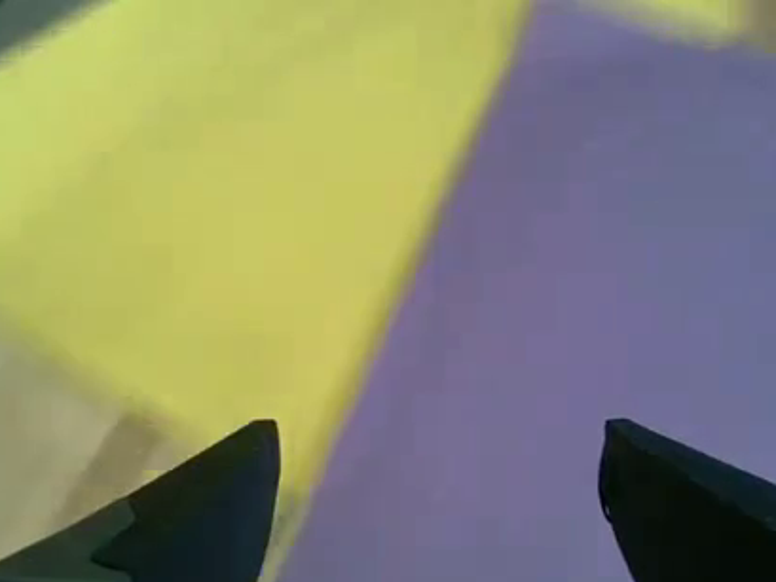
1. If this image were split down the middle into two tiles, which tile would lack the part of the yellow paper at pixel <164, 190>, left or right?
Right.
2. From the viewpoint of someone looking back toward the camera, is the yellow paper at pixel <164, 190> on their left or right?
Right.
